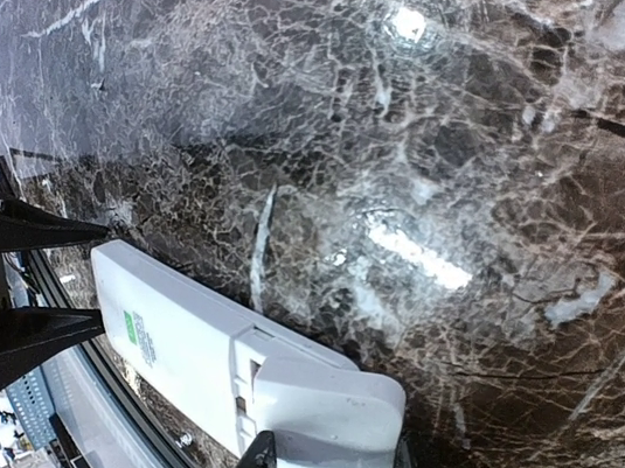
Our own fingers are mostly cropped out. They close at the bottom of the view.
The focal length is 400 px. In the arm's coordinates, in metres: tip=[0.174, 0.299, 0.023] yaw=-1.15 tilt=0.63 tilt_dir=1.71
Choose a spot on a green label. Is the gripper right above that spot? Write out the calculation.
Green label: pixel (127, 316)
Spot straight below the gripper: (337, 447)
Gap right in the image ~ -0.100 m
Gap up in the image ~ 0.009 m
Image right, in the arm's axes = (cos(yaw), sin(yaw)) = (cos(-1.15), sin(-1.15)) = (0.408, -0.913)
Image up, in the arm's axes = (-sin(yaw), cos(yaw)) = (0.913, 0.408)
Move = gap right * image right + gap up * image up = -0.100 * (0.408, -0.913) + 0.009 * (0.913, 0.408) = (-0.033, 0.095) m
Goal = tip + move = (0.174, 0.299) + (-0.033, 0.095) = (0.141, 0.394) m
Distance to move = sqrt((-0.033)**2 + 0.095**2) = 0.101 m
Lined up (within 0.02 m)? 0.101 >= 0.02, so no
